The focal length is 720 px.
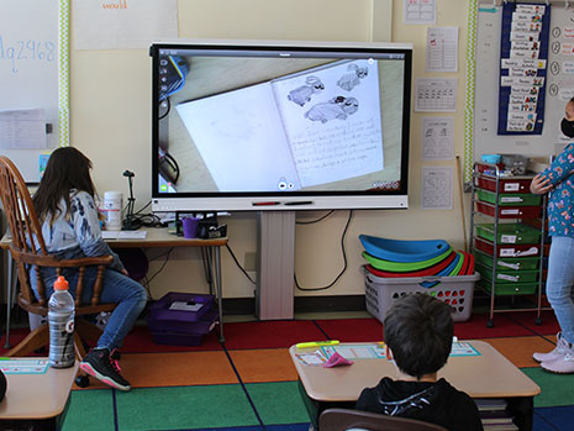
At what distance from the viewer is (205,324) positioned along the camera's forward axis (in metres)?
4.05

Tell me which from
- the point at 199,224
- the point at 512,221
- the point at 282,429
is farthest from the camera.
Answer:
the point at 512,221

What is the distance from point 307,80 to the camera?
4.34 m

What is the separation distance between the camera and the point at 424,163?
4788 mm

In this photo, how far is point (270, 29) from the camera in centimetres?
448

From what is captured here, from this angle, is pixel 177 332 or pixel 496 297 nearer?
pixel 177 332

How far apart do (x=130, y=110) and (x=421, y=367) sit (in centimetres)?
306

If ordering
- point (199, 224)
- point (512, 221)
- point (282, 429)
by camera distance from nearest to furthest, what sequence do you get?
point (282, 429) → point (199, 224) → point (512, 221)

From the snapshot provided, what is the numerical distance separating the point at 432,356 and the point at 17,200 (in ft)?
7.35

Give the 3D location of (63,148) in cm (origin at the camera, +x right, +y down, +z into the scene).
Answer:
(-105, -31, 337)

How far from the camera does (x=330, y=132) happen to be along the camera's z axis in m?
4.40

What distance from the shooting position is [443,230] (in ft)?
16.1

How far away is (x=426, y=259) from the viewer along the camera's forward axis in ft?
14.8

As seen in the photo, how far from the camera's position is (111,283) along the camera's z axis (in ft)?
11.4

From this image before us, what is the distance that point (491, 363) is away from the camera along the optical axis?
2.27 metres

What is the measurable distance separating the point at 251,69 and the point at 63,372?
262 centimetres

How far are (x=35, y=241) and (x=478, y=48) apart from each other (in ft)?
9.97

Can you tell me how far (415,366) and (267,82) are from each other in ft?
9.18

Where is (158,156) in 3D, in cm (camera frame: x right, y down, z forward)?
(-75, -35, 419)

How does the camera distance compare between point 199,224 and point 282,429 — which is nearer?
point 282,429

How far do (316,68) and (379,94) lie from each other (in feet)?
1.40

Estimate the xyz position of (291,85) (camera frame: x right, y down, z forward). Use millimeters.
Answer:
(29, -779, 4322)

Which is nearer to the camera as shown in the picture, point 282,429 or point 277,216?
point 282,429
